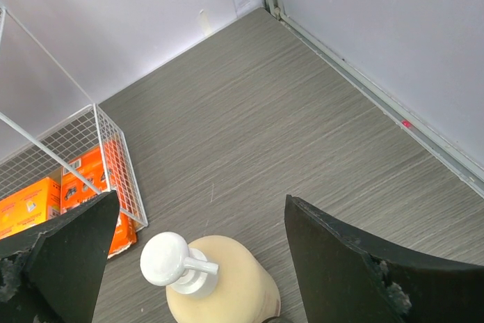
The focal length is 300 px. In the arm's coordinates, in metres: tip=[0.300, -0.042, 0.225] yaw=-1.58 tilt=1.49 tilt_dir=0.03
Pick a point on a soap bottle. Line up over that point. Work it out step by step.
Soap bottle: pixel (222, 285)
Going straight down, the gripper lands at: (254, 262)
Error right in the picture ≈ -0.019 m
Error up in the picture ≈ -0.020 m
Picture right, in the arm's axes = (cos(yaw), sin(yaw)) = (cos(-1.58), sin(-1.58)) = (-0.009, -1.000)
Picture up, in the arm's axes = (-sin(yaw), cos(yaw)) = (1.000, -0.009)
Move = error right × picture right + error up × picture up = -0.019 × (-0.009, -1.000) + (-0.020) × (1.000, -0.009) = (-0.020, 0.019) m
New position = tip + move = (0.300, -0.042) + (-0.020, 0.019) = (0.280, -0.023) m
Distance to move = √((-0.020)² + 0.019²) = 0.028 m
Already lined up (within 0.02 m)? 0.028 ≥ 0.02, so no
